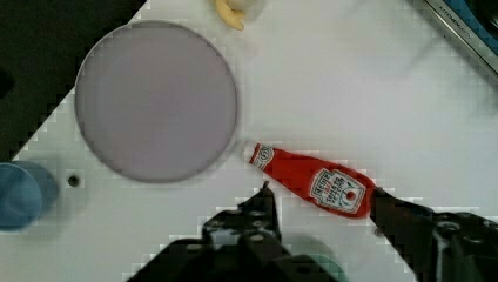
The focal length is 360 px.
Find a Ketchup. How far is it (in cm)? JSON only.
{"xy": [311, 181], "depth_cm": 52.9}
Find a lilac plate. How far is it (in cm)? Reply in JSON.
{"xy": [155, 100], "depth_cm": 55.1}
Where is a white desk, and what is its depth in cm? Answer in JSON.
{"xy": [352, 88], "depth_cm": 56.8}
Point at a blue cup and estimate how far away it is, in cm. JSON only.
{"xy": [20, 194], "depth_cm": 54.0}
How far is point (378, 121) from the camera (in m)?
0.568
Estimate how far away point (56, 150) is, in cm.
55.7
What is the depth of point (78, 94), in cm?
51.9
